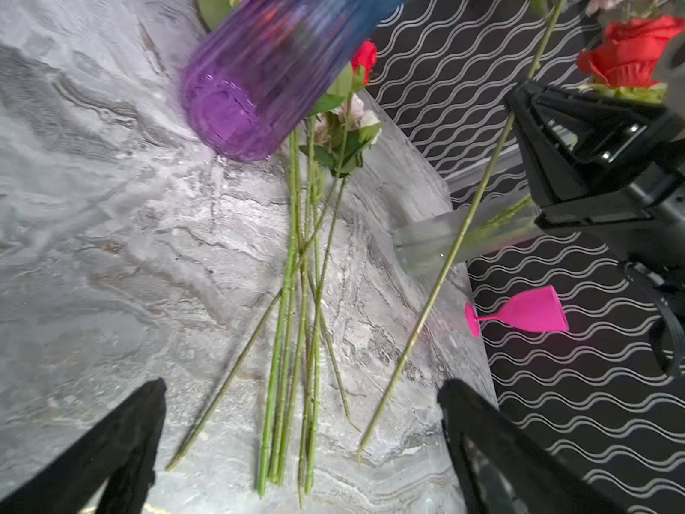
In the gripper's frame, what's the up/down move from the current aim to the red rose at [621, 61] (metres)? -> A correction of 0.107 metres up.
Tell me how far into the scene the red rose at [621, 61] sits, measured from the camera. I need it in metres. -> Around 0.265 metres.
Does the red rose at [621, 61] lie on the left-hand or right-hand side of the gripper? -> Right, I think.
